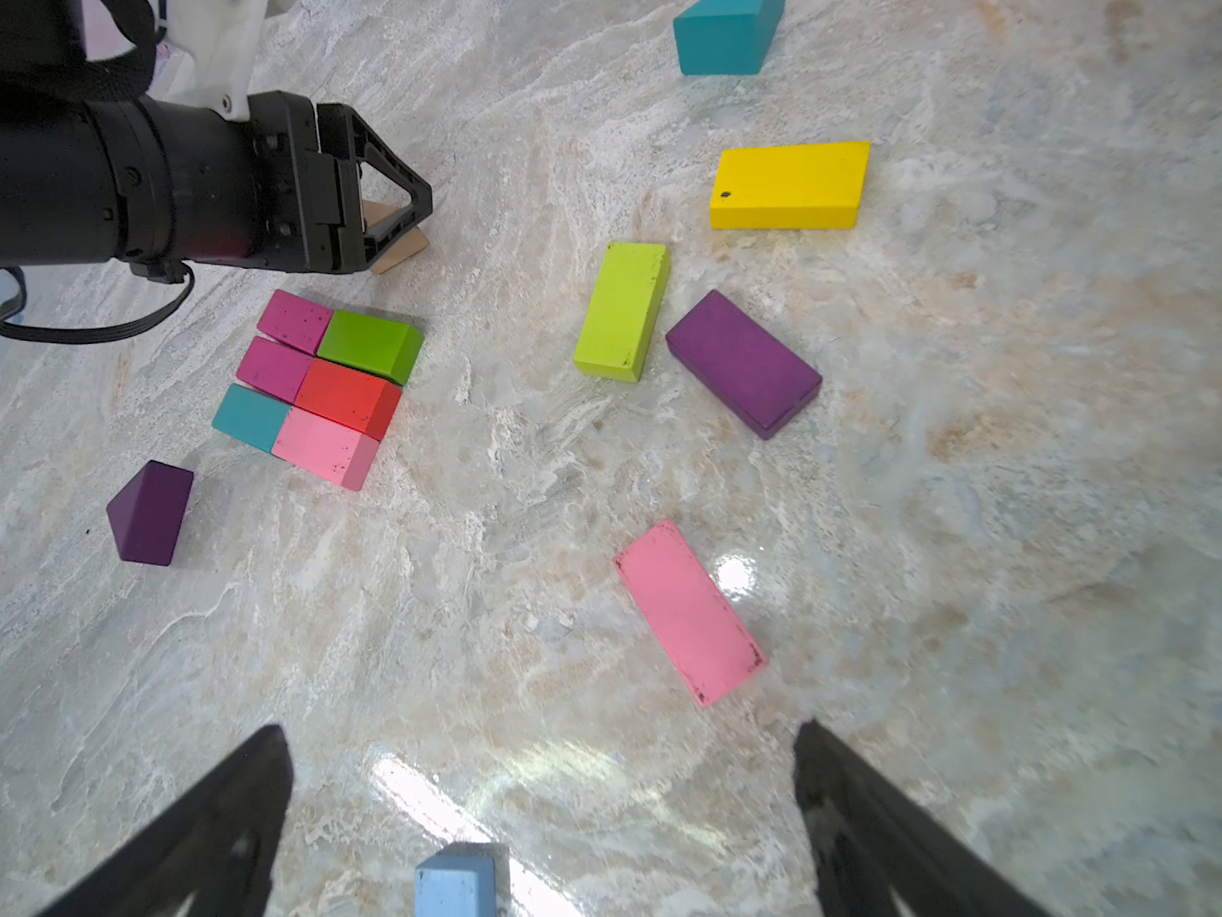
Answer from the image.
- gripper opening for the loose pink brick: 1.1 inches.
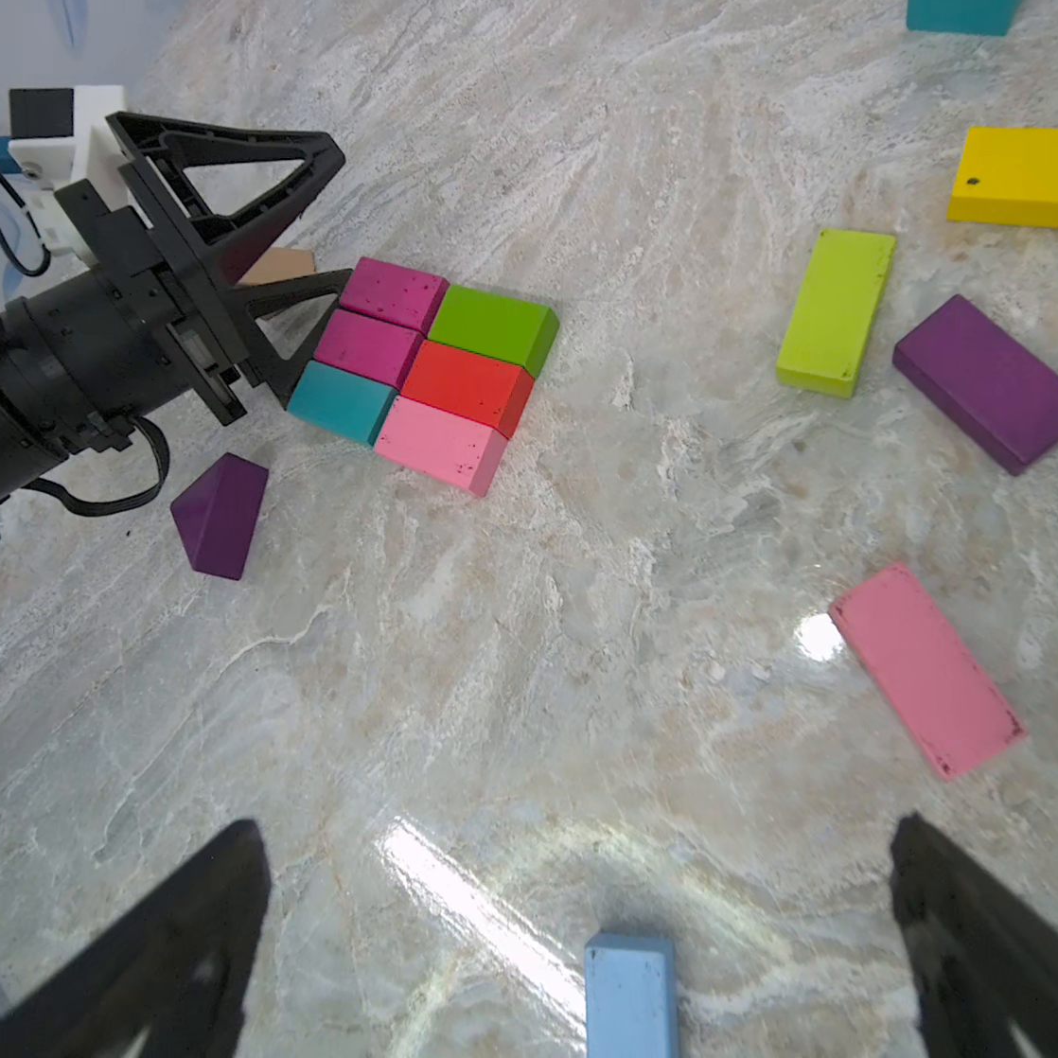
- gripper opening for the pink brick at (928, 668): 1.2 inches.
